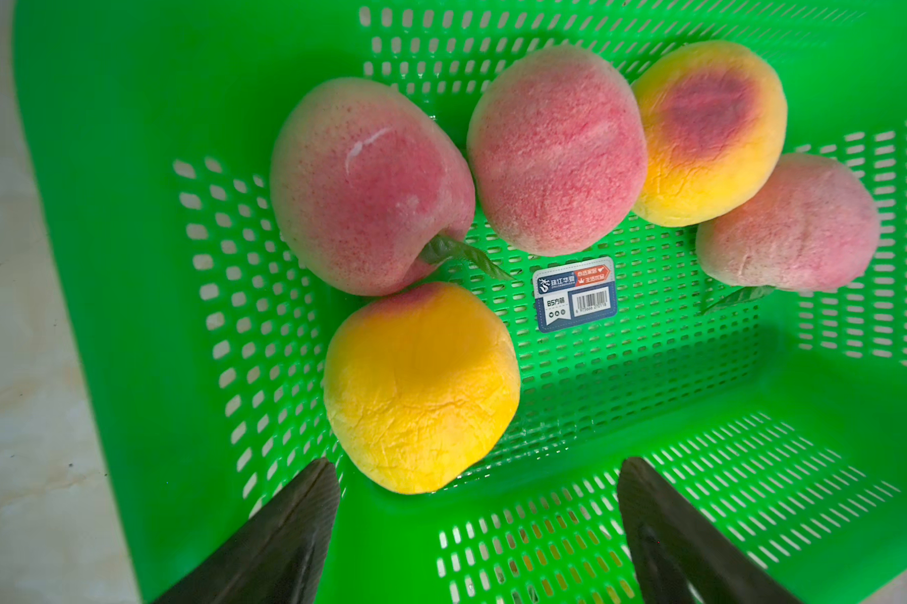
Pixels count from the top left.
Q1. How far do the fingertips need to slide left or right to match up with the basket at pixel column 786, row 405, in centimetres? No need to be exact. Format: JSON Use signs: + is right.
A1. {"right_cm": 22}

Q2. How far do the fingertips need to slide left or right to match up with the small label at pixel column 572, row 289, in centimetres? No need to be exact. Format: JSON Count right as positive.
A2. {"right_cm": 6}

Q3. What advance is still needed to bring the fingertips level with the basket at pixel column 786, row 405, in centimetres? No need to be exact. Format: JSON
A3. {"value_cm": 11}

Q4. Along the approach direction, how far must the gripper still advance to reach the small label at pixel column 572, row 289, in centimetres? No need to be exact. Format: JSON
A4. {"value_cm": 11}

